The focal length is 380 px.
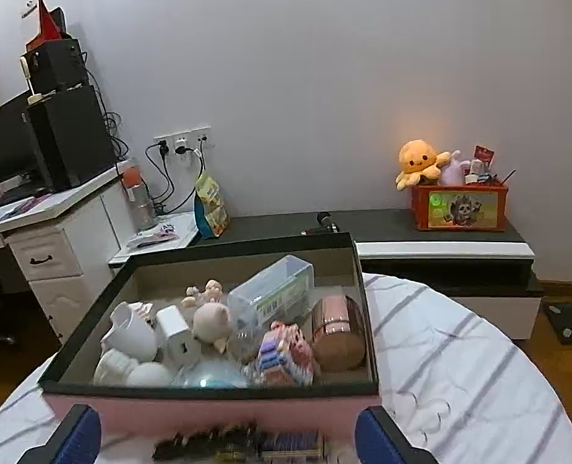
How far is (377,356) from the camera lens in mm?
324

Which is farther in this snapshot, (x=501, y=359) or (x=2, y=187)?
(x=2, y=187)

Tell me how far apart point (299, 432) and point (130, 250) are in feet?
4.172

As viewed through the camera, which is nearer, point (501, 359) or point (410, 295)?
point (501, 359)

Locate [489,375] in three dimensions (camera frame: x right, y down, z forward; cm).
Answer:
(18.0, 11.1, 27.8)

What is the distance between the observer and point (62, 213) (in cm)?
114.1

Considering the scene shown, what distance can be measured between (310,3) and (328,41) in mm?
158

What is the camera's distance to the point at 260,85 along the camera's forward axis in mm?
1345

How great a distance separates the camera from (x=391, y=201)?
144.8 centimetres

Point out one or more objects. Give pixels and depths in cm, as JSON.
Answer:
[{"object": "orange toy bin", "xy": [459, 206], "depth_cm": 119.3}, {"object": "dark toothed hair clip", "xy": [240, 445], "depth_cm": 22.9}, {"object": "rose-gold tin", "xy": [338, 332], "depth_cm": 29.5}, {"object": "low black-and-white cabinet", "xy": [451, 251], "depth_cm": 110.9}]

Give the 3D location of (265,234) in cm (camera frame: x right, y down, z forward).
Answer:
(-7.3, 0.9, 137.6)

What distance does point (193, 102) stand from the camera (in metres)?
1.403

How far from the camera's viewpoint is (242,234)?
1.408 metres

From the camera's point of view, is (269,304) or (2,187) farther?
(2,187)

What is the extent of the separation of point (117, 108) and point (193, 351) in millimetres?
1417

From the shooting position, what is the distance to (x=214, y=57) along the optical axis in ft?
4.325

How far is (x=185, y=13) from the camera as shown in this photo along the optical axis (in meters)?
1.252

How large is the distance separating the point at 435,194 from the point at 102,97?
1.340m
